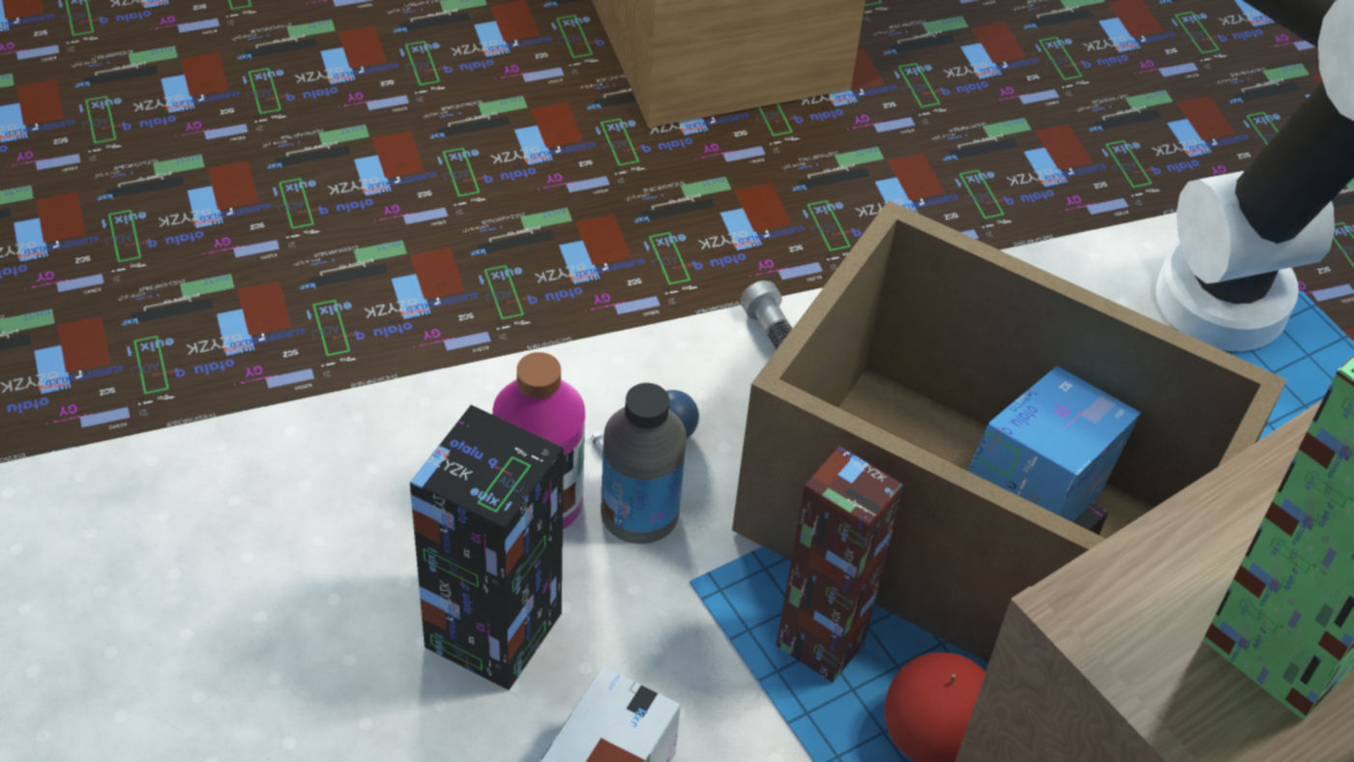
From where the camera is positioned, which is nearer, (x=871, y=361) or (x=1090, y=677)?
(x=1090, y=677)

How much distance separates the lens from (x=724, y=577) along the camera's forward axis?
1396mm

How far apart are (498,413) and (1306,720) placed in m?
0.59

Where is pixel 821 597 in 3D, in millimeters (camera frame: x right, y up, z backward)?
(94, -141, -1285)

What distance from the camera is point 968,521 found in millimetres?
1267

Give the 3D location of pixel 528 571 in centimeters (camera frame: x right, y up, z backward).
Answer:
(-9.5, -12.2, -126.1)

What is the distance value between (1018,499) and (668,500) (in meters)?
0.26

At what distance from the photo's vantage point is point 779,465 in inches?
52.60

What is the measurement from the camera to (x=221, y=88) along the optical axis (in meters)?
2.58

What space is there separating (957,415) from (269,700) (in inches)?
21.70

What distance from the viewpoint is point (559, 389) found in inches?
52.33

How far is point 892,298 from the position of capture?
145.0 centimetres

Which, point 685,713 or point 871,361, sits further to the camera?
point 871,361

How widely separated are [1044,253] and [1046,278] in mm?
258

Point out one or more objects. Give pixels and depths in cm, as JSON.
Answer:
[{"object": "bolt", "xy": [766, 309], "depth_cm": 152.7}]

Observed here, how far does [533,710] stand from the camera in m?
1.32

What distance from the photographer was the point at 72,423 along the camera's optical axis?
2227mm
